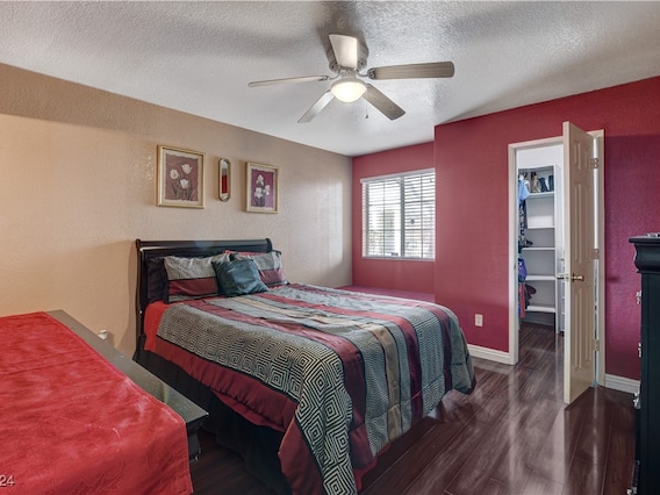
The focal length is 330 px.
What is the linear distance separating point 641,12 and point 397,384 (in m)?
2.46

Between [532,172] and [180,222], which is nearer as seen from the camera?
[180,222]

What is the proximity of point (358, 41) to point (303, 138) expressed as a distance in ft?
7.47

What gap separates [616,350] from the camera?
2.83 meters

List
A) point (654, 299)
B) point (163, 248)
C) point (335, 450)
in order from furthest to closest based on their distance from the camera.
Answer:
point (163, 248) > point (335, 450) > point (654, 299)

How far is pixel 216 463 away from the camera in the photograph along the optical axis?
1.88 metres

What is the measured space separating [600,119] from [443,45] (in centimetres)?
171

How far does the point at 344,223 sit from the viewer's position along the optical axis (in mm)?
5157

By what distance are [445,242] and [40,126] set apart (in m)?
3.82

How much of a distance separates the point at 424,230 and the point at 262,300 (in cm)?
268

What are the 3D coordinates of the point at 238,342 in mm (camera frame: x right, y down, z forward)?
(-525, 542, 1905)

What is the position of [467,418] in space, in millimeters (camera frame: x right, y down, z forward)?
(949, 1185, 2345)

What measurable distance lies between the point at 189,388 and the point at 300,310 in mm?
893

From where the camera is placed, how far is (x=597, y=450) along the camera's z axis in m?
2.00

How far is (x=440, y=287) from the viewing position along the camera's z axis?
12.6 ft

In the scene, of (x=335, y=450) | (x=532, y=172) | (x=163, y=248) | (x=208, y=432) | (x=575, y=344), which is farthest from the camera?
(x=532, y=172)

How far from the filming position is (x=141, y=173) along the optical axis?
3.02 metres

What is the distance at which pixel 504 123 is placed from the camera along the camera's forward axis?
3.34 metres

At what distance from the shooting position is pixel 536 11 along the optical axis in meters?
1.87

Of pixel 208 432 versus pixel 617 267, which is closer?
pixel 208 432

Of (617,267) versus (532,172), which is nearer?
(617,267)

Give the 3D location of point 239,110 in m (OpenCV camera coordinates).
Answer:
(-0.88, -1.33, 3.25)

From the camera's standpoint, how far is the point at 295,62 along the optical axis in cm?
236
